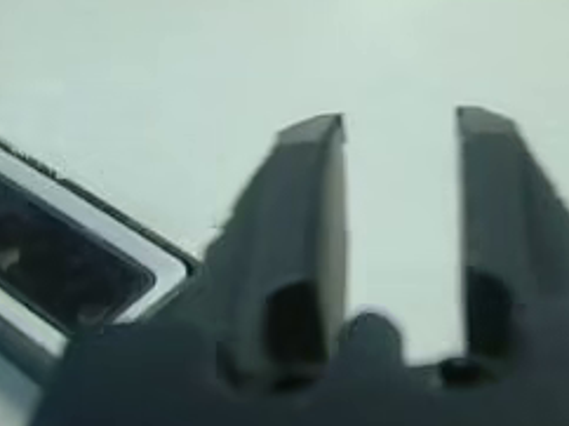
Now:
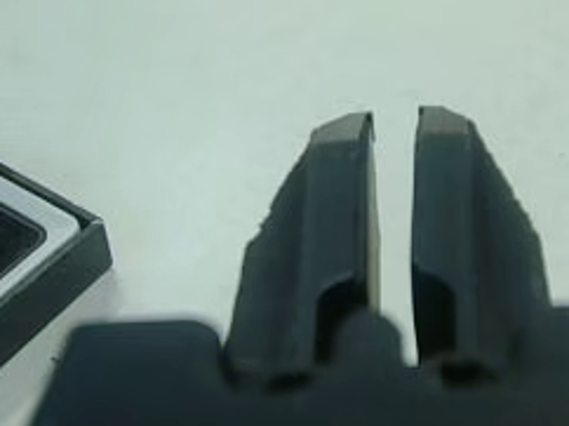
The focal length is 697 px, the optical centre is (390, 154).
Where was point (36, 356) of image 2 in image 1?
hidden
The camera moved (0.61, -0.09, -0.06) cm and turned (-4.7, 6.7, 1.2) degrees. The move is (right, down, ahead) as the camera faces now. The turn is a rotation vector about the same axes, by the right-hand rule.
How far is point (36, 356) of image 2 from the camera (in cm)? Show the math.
Match in image 1: hidden, so can't triangulate
Depth ≈ 19.8 cm
